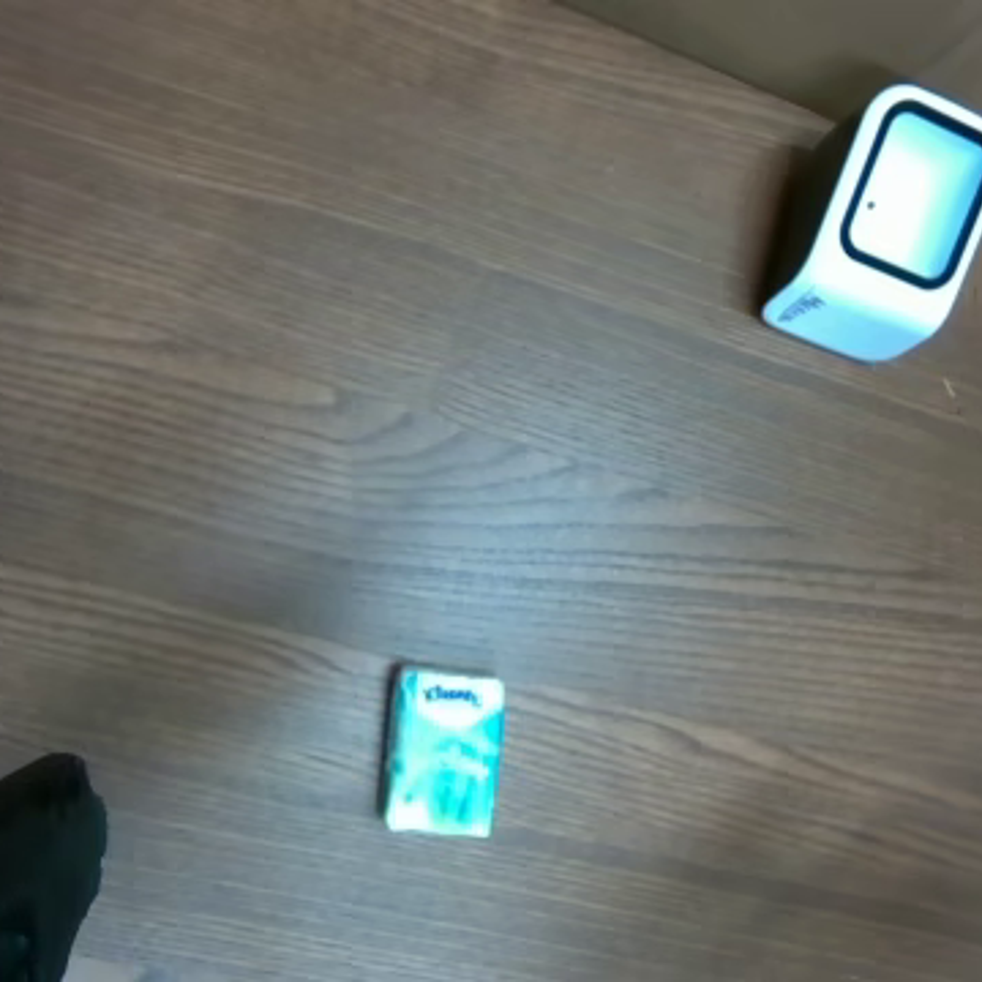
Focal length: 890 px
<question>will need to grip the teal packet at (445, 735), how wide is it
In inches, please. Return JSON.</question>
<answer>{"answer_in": 2.1}</answer>
